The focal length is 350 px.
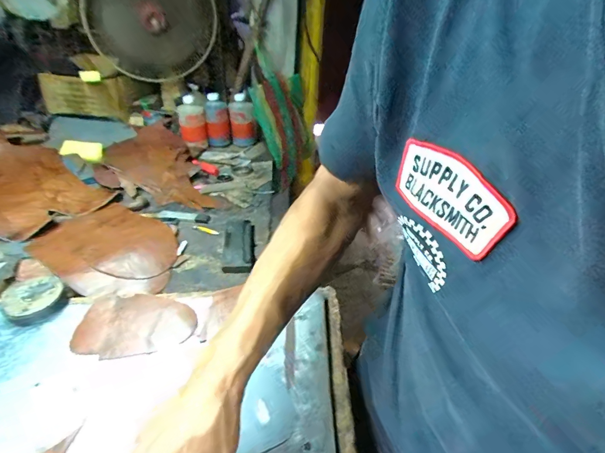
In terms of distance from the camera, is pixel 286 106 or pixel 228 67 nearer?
pixel 286 106

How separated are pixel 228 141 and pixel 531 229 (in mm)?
1053

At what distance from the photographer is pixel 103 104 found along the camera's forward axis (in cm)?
109.7

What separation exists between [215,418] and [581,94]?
11.43 inches

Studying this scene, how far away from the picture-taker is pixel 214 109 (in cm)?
102.9

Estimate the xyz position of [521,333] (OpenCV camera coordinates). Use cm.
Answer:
(12.2, 6.0, 19.4)

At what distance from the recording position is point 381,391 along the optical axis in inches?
14.45

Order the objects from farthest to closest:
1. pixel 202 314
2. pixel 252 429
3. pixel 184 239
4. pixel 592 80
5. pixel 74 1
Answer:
1. pixel 74 1
2. pixel 184 239
3. pixel 202 314
4. pixel 252 429
5. pixel 592 80

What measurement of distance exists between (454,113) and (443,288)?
0.362ft

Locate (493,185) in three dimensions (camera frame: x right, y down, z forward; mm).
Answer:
(99, -21, 182)

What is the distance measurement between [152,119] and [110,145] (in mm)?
144

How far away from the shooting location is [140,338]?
471 mm

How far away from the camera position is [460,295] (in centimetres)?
22.1

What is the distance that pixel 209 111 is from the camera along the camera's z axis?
1013mm

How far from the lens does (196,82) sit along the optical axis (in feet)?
4.308

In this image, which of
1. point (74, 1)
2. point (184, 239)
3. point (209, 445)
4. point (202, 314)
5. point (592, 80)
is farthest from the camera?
point (74, 1)

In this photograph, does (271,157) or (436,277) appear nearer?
(436,277)

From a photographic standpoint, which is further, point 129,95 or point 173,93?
point 173,93

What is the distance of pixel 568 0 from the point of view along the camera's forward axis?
141mm

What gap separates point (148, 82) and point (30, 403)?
39.08 inches

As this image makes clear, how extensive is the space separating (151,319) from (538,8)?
0.515 m

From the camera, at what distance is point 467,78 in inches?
7.43

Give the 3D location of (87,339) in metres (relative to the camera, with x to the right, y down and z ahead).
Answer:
(-0.287, 0.151, 0.466)
